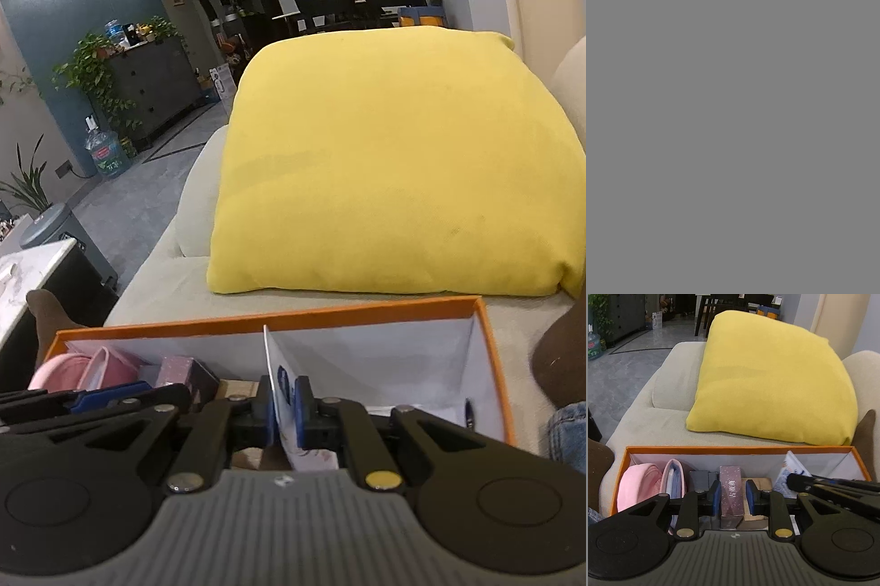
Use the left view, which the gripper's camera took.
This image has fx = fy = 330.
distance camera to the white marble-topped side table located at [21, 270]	0.69 m.
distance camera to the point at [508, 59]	0.26 m.
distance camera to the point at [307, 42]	0.36 m.
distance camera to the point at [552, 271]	0.23 m.
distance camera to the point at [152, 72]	2.48 m.
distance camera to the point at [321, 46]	0.34 m.
